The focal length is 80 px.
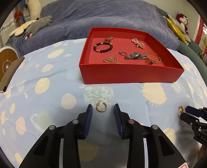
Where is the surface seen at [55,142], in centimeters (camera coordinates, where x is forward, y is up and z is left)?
(4.9, -5.1, 4.4)

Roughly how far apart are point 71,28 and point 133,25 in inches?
22.97

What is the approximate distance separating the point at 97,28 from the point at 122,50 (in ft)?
0.458

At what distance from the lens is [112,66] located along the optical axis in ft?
0.386

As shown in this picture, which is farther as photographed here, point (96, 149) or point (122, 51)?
point (122, 51)

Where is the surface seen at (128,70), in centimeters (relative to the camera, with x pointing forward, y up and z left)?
(12.5, 2.7, -4.0)

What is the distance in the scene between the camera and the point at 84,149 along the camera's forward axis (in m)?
0.087

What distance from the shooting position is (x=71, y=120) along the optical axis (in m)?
0.112

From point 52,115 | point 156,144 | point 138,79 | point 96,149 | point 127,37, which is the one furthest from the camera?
point 127,37

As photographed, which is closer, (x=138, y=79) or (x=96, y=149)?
(x=96, y=149)

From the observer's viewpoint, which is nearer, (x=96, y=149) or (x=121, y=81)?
(x=96, y=149)

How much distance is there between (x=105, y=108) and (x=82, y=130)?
0.062 metres

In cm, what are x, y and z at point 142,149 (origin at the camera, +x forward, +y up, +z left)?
(4.1, -4.7, -2.9)

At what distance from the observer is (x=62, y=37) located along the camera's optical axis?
0.577 metres

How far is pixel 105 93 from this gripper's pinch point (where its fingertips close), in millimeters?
26

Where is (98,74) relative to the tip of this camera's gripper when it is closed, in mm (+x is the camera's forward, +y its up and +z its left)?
(1, 55, 9)

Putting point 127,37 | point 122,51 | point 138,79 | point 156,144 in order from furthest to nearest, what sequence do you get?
point 127,37, point 122,51, point 138,79, point 156,144

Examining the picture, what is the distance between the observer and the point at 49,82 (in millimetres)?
152

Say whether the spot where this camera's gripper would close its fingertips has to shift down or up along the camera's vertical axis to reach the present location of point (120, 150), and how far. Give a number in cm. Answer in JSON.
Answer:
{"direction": "down", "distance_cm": 5.8}

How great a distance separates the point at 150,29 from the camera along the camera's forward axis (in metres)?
0.583

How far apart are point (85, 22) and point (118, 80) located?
0.727 meters

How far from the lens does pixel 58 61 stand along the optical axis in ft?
0.640

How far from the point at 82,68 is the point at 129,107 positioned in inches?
3.90

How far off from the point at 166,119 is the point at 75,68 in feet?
0.737

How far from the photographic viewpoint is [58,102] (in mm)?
127

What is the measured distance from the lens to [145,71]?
0.127 metres

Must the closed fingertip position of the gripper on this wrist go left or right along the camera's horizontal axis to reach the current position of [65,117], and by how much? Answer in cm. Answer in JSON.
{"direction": "left", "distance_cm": 6.3}
